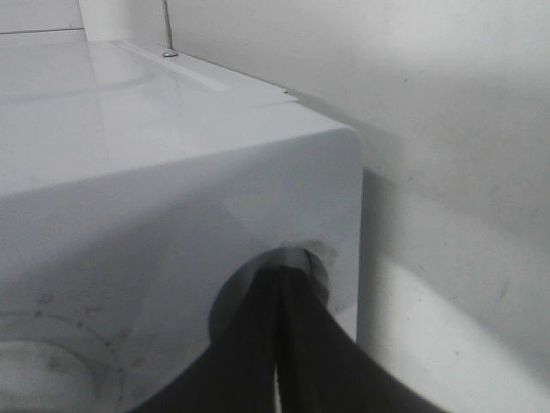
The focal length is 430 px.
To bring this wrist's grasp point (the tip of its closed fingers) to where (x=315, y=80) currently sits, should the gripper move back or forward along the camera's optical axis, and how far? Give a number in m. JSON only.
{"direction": "forward", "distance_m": 0.036}

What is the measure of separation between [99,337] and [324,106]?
0.10 metres

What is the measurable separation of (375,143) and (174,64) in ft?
0.41

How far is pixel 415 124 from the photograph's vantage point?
116 millimetres

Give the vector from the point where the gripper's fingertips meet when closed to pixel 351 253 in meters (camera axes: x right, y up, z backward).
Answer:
(0.021, 0.013, -0.001)

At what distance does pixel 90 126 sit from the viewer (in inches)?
4.45

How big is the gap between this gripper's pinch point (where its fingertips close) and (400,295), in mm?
43

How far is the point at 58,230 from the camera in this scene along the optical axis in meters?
0.08

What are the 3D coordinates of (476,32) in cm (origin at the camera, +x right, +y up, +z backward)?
(4.4, 3.4, -9.4)

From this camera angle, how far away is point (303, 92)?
166 mm

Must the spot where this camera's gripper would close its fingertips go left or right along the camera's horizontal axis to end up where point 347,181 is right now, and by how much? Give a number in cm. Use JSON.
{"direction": "right", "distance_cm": 1.9}

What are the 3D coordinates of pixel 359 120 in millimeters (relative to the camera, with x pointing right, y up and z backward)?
(27, 22, -138)

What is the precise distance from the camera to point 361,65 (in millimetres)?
132

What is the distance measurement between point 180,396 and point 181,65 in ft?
0.58

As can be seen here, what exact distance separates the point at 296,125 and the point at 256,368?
6.2 cm

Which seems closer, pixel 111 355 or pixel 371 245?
pixel 111 355

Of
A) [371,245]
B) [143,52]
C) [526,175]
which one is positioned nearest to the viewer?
[526,175]

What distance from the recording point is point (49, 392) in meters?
0.08

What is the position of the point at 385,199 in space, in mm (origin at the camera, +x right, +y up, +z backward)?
(35, -3, -134)

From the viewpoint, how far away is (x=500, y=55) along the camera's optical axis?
0.09m

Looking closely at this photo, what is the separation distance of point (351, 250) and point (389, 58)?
0.179 ft

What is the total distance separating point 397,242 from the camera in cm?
13.3

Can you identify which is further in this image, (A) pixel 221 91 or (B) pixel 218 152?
(A) pixel 221 91

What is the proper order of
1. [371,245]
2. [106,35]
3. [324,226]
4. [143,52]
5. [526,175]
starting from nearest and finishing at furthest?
[526,175], [324,226], [371,245], [143,52], [106,35]

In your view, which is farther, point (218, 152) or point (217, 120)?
point (217, 120)

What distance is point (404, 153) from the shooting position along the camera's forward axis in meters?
0.12

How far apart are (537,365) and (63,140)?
0.12m
